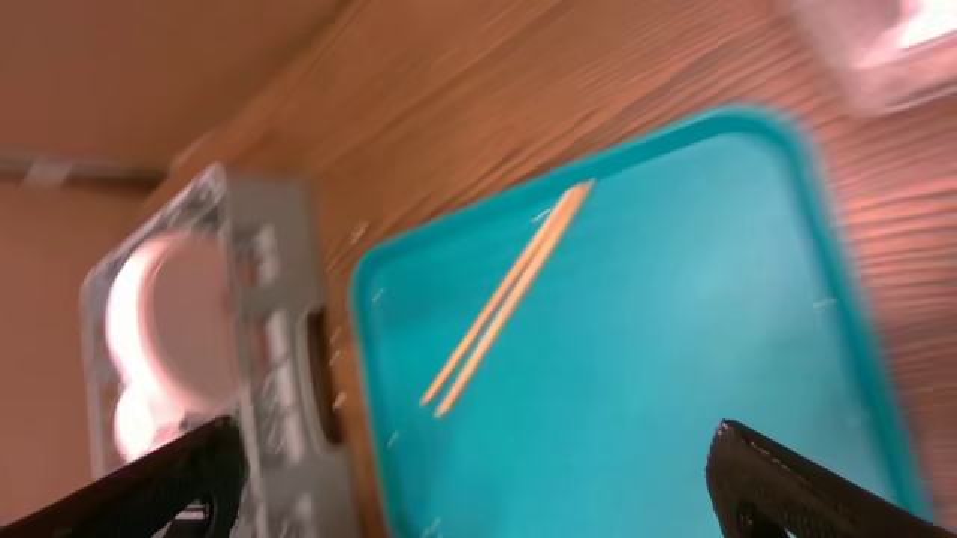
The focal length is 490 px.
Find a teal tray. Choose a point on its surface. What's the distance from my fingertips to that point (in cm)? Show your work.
Where the fingertips would meet: at (473, 445), depth ≈ 9.5 cm
Teal tray: at (690, 326), depth ≈ 32.2 cm
Ahead = object depth - fingertip depth = 32.2 - 9.5 = 22.7 cm
Right of the fingertips ≈ 14.4 cm
Down from the fingertips ≈ 0.5 cm
Straight-line distance = √(ahead² + right² + down²) = √(22.7² + 14.4² + 0.5²) = 26.9 cm
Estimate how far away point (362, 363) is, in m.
0.498
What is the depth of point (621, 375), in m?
0.350
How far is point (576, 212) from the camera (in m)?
0.373
